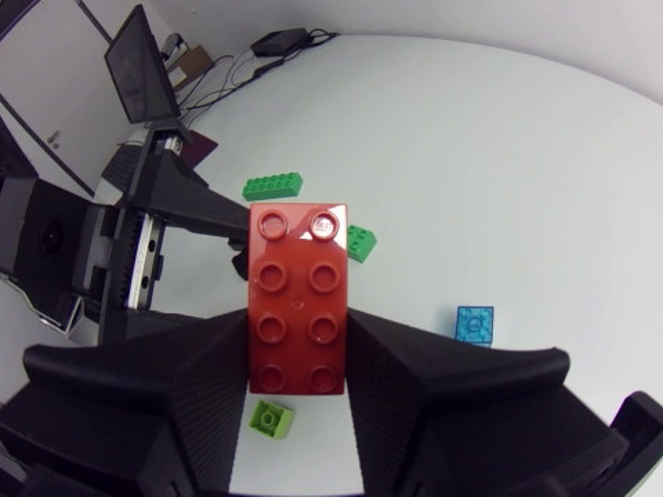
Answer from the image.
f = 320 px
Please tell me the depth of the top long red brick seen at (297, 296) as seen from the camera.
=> 9.5 centimeters
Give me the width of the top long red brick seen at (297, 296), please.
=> 3.1 centimeters
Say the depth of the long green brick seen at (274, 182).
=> 46.9 centimeters
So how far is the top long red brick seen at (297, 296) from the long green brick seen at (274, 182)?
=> 38.7 centimeters
